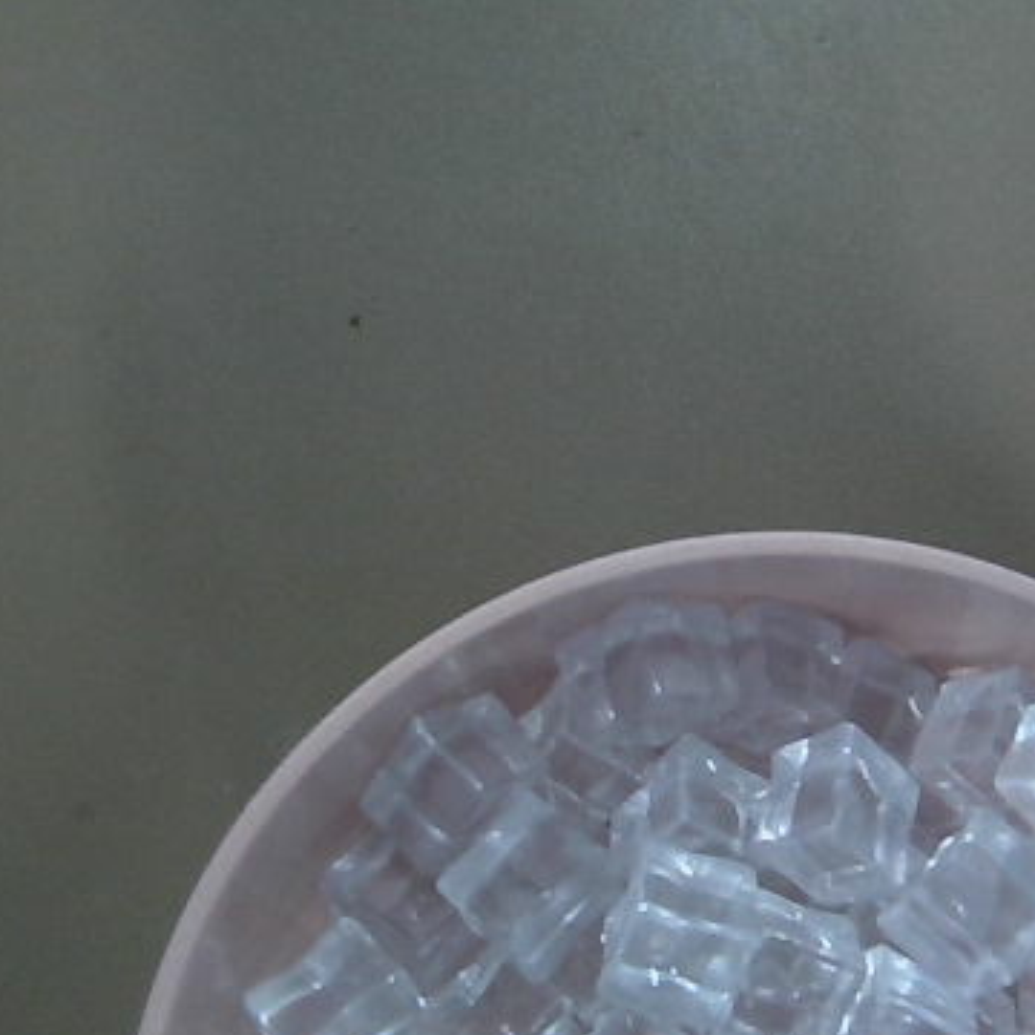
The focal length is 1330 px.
Question: What's the minimum gripper opening that fits around the ice at (838, 812)?
Options: 41 mm | 27 mm
Answer: 27 mm

Question: What is the distance between the camera and the ice at (838, 812)?
Options: 148 mm | 238 mm
Answer: 238 mm

